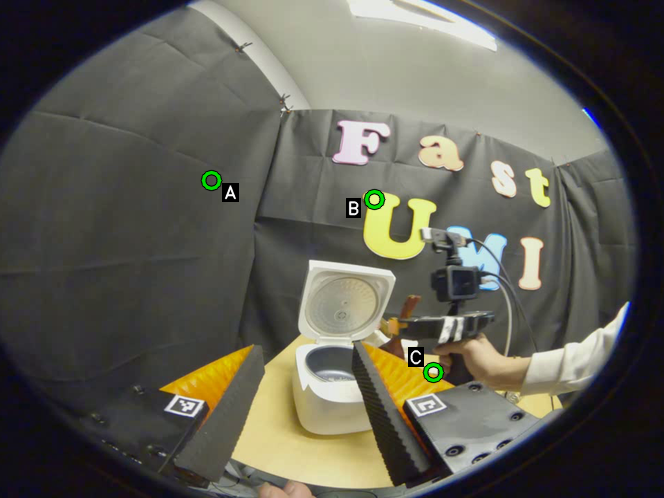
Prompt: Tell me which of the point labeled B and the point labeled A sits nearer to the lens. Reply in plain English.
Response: Looking at the point labeled B and the point labeled A, the camera sits closer to the point labeled A.

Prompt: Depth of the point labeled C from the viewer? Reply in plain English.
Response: Seen from the camera, the point labeled C lies at a depth of 67.7 centimeters.

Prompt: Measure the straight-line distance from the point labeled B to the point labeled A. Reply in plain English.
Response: The point labeled B and the point labeled A sit about 74.6 centimeters from each other.

